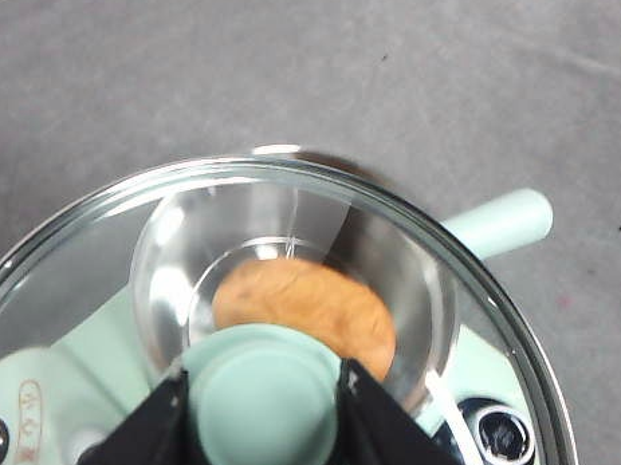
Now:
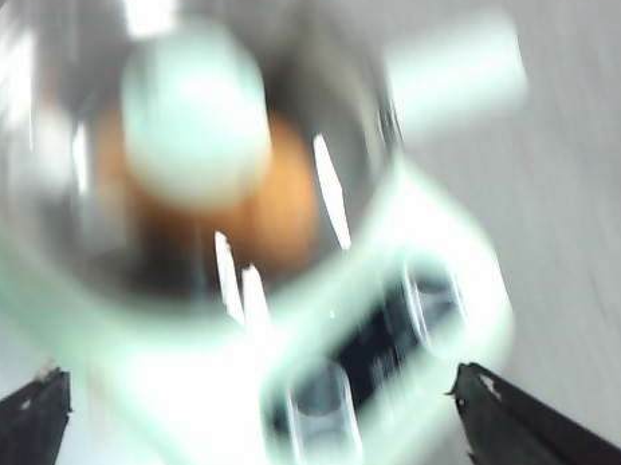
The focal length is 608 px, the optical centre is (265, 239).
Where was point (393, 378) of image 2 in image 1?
out of view
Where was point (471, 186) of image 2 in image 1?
hidden
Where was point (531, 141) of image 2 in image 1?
[567, 289]
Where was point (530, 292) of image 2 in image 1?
[585, 428]
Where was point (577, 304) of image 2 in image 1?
out of view
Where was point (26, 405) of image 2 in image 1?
on the gripper
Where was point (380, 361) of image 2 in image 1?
out of view
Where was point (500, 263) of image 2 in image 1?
hidden
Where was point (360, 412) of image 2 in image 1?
out of view
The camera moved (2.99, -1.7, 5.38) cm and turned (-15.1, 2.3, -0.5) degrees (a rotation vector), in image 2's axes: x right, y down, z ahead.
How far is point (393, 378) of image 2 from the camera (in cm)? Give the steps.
Same point in image 1: out of view, so can't triangulate
Depth by eye ≈ 29.9 cm
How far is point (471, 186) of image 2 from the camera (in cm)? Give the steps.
Same point in image 1: hidden, so can't triangulate
Depth by eye ≈ 39.3 cm
